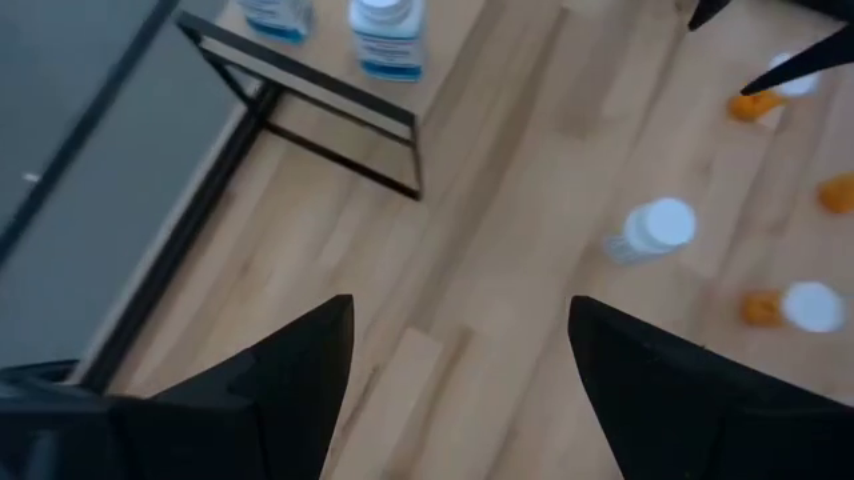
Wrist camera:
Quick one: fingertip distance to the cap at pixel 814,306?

The cap at pixel 814,306 is 43.4 centimeters away.

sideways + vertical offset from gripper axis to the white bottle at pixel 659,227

To center the white bottle at pixel 659,227 on the tool axis, the gripper moves 18.7 centimeters to the right and 5.7 centimeters down.

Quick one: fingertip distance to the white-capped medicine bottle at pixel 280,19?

The white-capped medicine bottle at pixel 280,19 is 30.7 centimeters away.

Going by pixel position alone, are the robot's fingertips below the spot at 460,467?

No.

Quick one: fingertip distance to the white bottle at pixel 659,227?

The white bottle at pixel 659,227 is 32.4 centimeters away.

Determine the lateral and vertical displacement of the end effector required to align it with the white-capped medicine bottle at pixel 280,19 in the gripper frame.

In the gripper frame, pointing the fingers straight at the white-capped medicine bottle at pixel 280,19 calls for a shift of 12.2 centimeters to the left and 10.4 centimeters up.

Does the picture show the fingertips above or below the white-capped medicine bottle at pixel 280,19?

The fingertips appear below the white-capped medicine bottle at pixel 280,19 in the picture.

